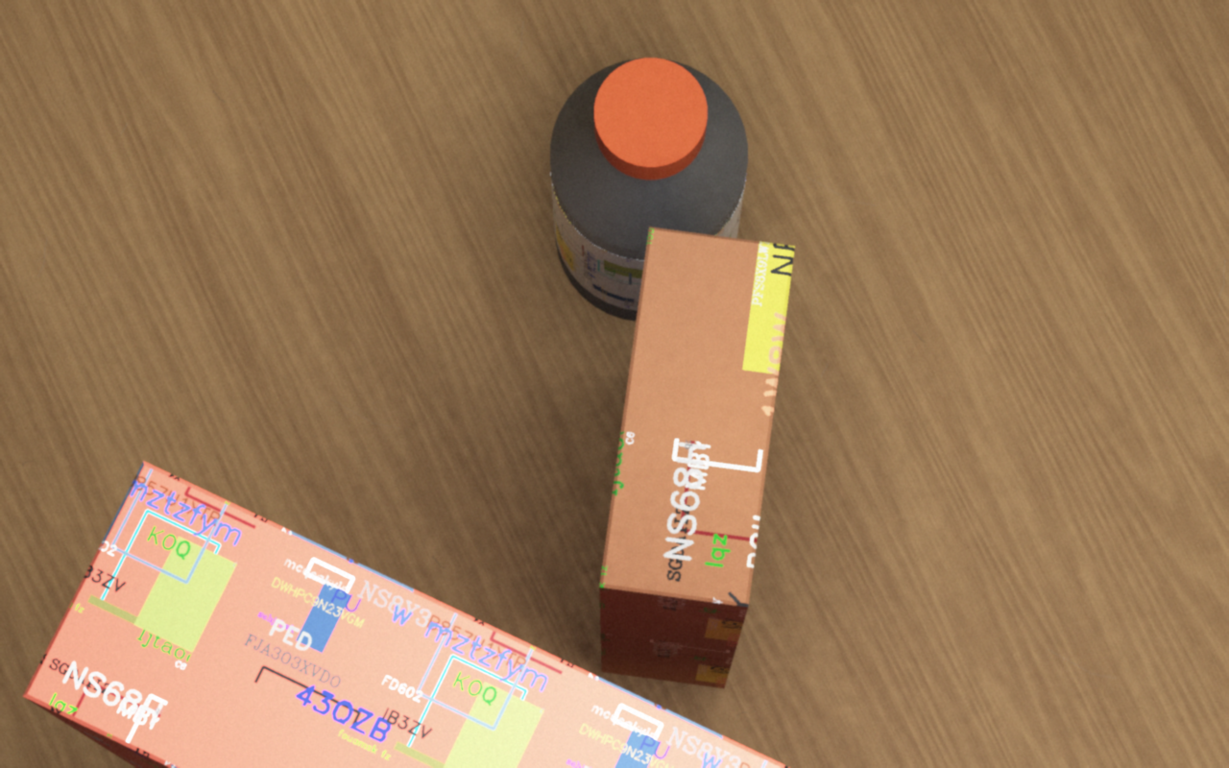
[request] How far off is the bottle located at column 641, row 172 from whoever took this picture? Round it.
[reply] 88cm.
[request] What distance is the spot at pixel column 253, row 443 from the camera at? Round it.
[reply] 99cm.
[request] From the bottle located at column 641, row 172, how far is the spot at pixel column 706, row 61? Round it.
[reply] 14cm.
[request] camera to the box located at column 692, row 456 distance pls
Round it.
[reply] 81cm.
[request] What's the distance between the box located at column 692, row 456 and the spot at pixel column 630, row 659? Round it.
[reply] 14cm.
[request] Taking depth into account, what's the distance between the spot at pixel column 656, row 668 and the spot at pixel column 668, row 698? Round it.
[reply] 3cm.
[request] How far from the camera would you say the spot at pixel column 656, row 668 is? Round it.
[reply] 95cm.
